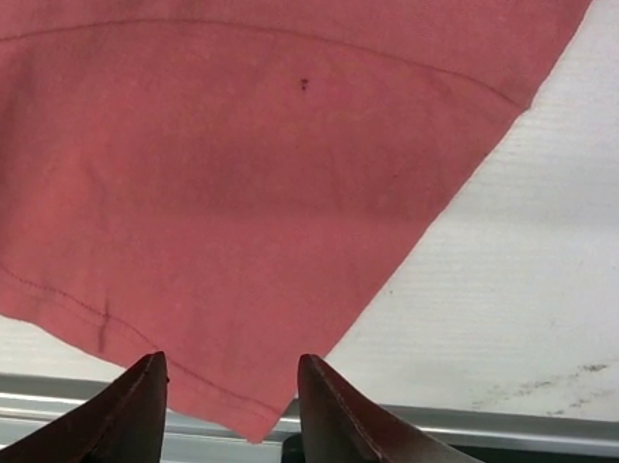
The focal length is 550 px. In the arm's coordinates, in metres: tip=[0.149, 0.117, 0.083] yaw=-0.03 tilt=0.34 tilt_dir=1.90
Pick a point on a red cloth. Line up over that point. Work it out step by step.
Red cloth: pixel (192, 153)
Where the gripper would land: (257, 241)
Error right in the image ≈ -0.024 m
Error up in the image ≈ 0.034 m
Image right, in the arm's axes = (cos(yaw), sin(yaw)) = (cos(-0.03), sin(-0.03)) = (1.000, -0.030)
Image up, in the arm's axes = (-sin(yaw), cos(yaw)) = (0.030, 1.000)
Move = error right * image right + error up * image up = -0.024 * (1.000, -0.030) + 0.034 * (0.030, 1.000) = (-0.023, 0.035) m
Target = tip + move = (0.149, 0.117) + (-0.023, 0.035) = (0.126, 0.152) m
Distance to move = sqrt((-0.023)^2 + 0.035^2) = 0.042 m
Lined up to begin with (within 0.02 m)? 0.042 >= 0.02, so no
